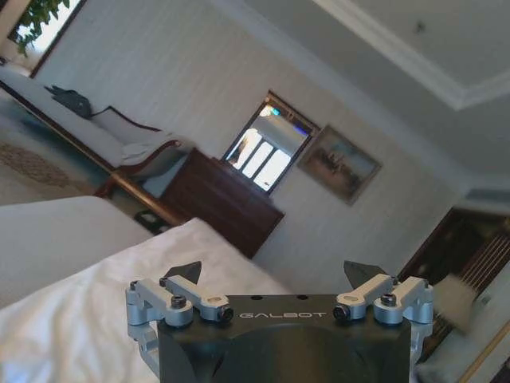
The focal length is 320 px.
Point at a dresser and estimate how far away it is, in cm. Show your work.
Pixel: (208, 191)
Endpoints: (178, 171), (270, 232)
Span in the image = sqrt((270 - 178)**2 + (232 - 171)**2) = 110 px
Actual span ~ 113.3 cm
Depth = focal length * actual span / span in the image = 320 * 113.3 / 110 = 329.6 cm
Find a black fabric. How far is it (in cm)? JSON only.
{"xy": [76, 103], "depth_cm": 333.2}
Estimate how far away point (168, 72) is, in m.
3.607
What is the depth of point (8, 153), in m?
2.409
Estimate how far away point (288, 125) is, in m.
3.594
